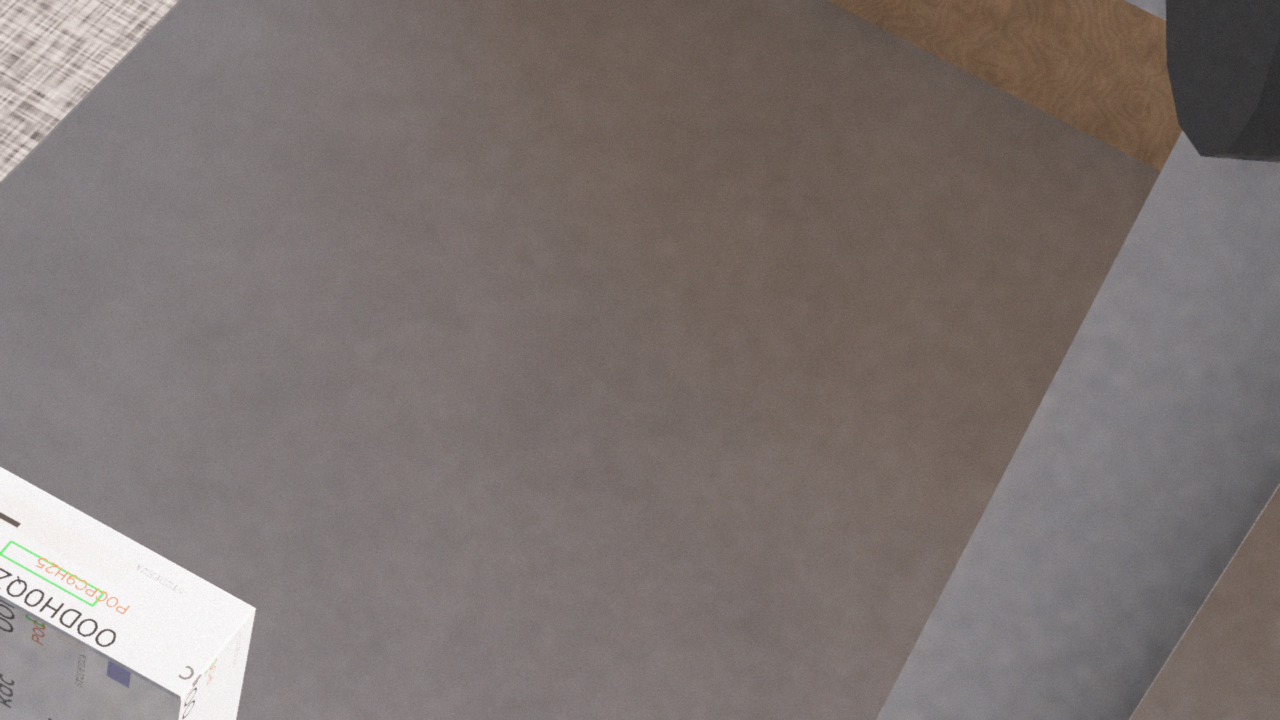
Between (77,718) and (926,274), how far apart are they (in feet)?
1.569

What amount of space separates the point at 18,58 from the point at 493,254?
1.383 meters

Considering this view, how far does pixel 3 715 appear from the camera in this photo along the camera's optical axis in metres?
1.124

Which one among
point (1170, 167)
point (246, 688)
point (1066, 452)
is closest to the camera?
point (1170, 167)

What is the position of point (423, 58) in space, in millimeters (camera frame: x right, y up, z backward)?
(-83, 115, -1506)

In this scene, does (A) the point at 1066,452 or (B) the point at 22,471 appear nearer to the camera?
(A) the point at 1066,452

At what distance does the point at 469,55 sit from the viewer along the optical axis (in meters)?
1.512

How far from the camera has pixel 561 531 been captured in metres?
1.370

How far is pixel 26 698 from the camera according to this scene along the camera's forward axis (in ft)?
3.648

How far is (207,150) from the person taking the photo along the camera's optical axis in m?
1.456

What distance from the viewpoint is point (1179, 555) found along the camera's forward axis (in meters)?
0.760

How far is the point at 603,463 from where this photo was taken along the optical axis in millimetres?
1393

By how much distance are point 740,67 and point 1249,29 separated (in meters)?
0.911

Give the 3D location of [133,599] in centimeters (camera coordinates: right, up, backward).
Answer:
(-14.0, -6.6, -109.3)

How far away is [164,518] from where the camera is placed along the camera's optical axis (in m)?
1.343

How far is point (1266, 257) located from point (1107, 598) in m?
0.118

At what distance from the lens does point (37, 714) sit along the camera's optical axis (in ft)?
3.657

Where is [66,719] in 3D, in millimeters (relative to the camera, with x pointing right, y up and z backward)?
(-161, -101, -1109)

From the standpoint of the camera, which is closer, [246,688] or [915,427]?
[246,688]

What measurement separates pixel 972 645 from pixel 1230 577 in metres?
0.613

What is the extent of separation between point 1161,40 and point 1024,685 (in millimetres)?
723

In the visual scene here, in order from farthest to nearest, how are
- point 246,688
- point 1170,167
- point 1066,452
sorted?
point 246,688 → point 1066,452 → point 1170,167
